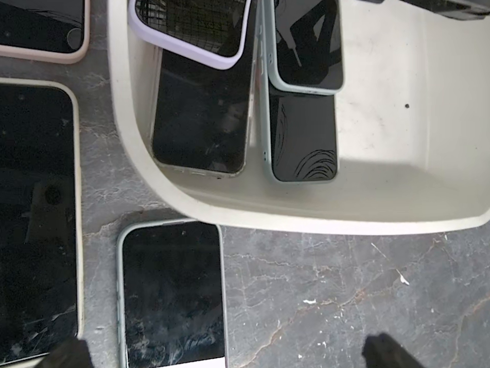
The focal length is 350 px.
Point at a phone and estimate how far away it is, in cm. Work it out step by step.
Pixel: (171, 264)
Edge pixels: (119, 341), (225, 337)
Apparent span = √((225 − 119)² + (341 − 337)²) = 106 px
Actual span ≈ 7.4 cm
Depth = focal length × actual span ÷ apparent span = 350 × 7.4 ÷ 106 = 24.4 cm
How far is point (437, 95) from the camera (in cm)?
37.2
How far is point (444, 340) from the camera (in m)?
0.373
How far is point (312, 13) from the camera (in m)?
0.281
